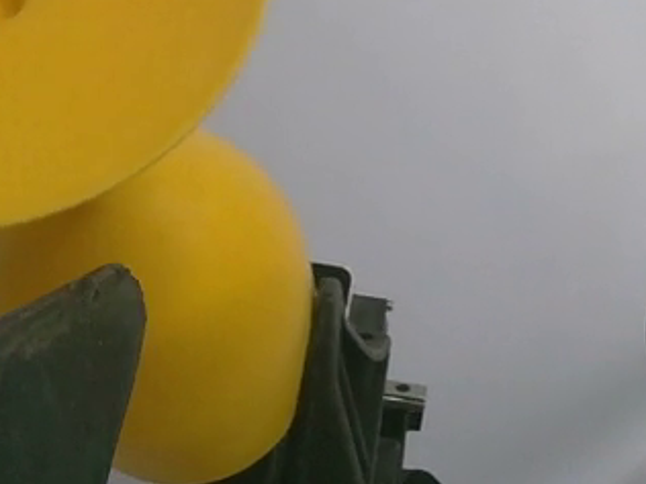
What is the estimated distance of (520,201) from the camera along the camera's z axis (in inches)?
25.05

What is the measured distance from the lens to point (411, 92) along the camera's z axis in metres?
0.617

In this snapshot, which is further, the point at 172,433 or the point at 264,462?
the point at 264,462

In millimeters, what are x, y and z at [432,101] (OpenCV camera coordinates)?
(79, -100, 619)

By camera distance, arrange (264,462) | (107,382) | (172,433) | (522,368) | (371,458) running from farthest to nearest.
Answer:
(522,368)
(371,458)
(264,462)
(172,433)
(107,382)

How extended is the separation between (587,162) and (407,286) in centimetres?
16.1

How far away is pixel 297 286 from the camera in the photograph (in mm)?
224

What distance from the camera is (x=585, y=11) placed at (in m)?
0.613

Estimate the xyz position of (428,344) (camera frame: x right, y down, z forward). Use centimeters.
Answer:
(8.0, 7.5, 65.5)

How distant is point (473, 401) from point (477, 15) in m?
0.286

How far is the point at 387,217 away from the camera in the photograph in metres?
0.634

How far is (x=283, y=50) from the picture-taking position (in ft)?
1.991

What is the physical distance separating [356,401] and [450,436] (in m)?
0.385

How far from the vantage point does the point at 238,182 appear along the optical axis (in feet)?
0.674

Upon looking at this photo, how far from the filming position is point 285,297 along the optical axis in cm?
21.8

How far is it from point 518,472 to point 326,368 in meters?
0.480

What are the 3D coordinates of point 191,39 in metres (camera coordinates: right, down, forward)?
(-0.016, -0.026, 0.113)

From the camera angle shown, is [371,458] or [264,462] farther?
[371,458]

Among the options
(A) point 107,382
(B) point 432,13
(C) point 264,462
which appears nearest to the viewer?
(A) point 107,382

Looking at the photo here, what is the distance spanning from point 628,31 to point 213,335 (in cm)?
51.4

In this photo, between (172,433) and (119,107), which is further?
(172,433)

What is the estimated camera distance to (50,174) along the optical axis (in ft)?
0.358

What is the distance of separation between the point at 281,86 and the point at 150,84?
1.664 feet
